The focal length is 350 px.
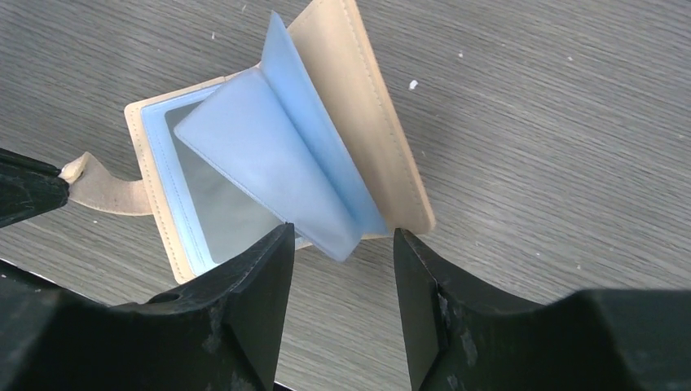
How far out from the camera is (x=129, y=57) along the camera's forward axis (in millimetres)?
199

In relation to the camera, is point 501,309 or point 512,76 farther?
point 512,76

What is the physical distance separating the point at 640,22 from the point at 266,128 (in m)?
0.20

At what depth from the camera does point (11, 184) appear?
14.2 cm

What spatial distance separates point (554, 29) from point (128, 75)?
23.5 cm

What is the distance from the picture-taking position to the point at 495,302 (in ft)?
0.23

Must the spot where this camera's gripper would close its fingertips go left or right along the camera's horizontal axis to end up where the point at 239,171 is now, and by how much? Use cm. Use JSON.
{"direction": "left", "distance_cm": 4.1}

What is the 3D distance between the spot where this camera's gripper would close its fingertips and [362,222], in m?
0.01

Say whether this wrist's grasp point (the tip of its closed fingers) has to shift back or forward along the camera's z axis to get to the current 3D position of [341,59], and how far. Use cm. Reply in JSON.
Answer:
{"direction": "back", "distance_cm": 2.2}

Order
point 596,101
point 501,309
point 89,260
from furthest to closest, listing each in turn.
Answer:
point 89,260
point 596,101
point 501,309

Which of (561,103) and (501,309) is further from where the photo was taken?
(561,103)

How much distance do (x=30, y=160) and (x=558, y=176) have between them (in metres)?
0.25

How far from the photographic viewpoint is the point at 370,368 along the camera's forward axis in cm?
20.3

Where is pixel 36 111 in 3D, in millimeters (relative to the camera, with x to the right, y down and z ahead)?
(-184, -51, 206)

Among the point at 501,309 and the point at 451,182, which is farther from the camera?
the point at 451,182

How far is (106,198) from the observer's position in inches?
7.36

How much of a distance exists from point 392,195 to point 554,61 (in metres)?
0.12

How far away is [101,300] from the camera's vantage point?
0.698 ft

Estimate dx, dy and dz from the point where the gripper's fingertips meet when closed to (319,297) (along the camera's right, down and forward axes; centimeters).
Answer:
(-1.3, 4.1, 5.3)

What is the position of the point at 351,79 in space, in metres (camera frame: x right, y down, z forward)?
(0.001, -0.043, 0.128)

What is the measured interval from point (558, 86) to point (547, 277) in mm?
102

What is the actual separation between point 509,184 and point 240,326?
0.16 m

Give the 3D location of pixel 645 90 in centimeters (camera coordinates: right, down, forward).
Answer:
(15.4, -5.5, 18.1)

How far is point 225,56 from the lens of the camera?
0.20m

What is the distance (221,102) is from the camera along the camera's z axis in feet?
0.48

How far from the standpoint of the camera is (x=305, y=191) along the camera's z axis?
0.15 metres

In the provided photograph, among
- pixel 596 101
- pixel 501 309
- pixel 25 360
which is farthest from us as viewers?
pixel 596 101
